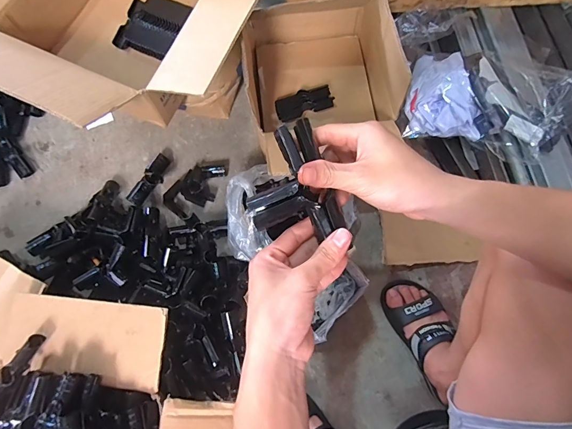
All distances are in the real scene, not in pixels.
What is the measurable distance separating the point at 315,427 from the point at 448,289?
0.388 m

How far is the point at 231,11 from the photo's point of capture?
0.616m

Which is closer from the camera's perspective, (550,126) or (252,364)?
(252,364)

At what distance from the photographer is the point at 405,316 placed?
0.706m

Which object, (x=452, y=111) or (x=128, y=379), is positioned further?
(x=452, y=111)

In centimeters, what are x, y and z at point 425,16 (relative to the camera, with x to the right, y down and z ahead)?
(32.3, -45.9, 81.6)

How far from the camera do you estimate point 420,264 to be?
29.33 inches

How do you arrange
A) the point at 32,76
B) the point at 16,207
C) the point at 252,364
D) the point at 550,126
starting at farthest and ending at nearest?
the point at 16,207
the point at 550,126
the point at 32,76
the point at 252,364

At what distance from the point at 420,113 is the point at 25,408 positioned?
0.883m

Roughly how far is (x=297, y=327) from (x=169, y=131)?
0.724 meters

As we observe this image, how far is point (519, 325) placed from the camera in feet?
1.278

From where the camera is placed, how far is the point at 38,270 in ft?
2.410

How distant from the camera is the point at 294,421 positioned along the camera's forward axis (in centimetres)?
28.5

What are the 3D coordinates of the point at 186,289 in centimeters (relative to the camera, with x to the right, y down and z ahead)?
(-18.8, 14.2, 68.8)

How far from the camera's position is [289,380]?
0.944 feet

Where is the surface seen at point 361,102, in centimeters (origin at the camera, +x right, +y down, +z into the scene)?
(17.9, -26.4, 84.1)

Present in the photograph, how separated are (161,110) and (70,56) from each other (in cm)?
27.7

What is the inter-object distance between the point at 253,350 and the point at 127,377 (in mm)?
429

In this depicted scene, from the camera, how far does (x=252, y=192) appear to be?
694 millimetres

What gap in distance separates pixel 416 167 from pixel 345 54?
2.375 feet

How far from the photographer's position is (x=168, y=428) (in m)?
0.587

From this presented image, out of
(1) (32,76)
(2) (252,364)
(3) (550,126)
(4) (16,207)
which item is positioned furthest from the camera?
(4) (16,207)
